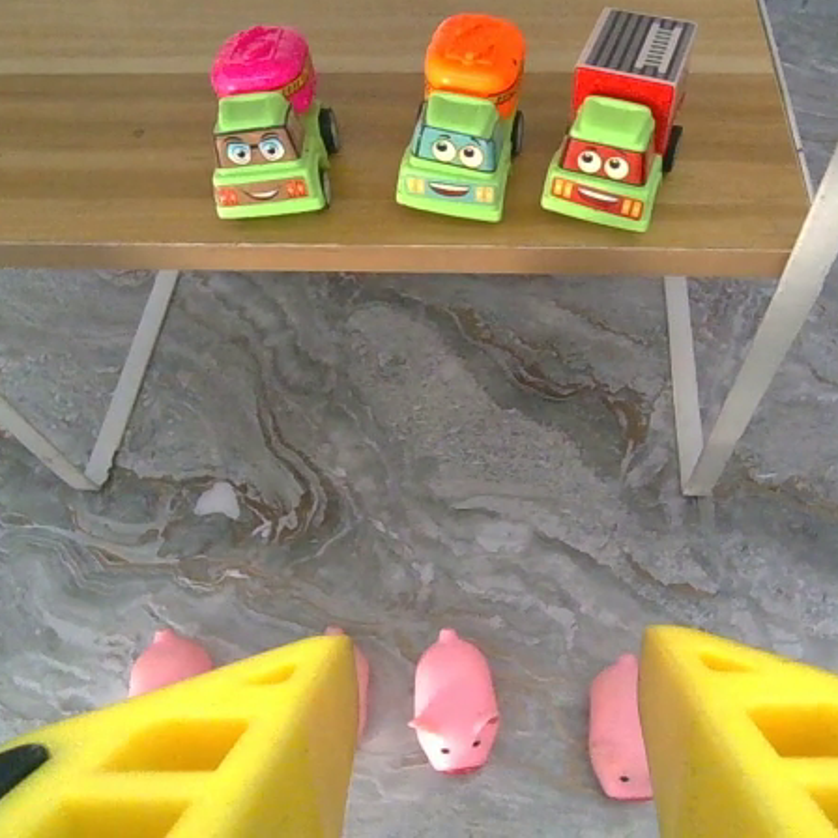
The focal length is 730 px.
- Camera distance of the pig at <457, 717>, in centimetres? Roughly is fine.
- The camera is 26 cm from the pig at <457, 717>.
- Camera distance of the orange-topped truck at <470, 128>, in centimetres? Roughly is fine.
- The camera is 19 cm from the orange-topped truck at <470, 128>.
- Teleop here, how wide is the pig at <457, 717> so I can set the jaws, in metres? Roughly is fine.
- Maybe 0.03 m.
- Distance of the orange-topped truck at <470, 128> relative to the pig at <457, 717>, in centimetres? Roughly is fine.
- approx 20 cm
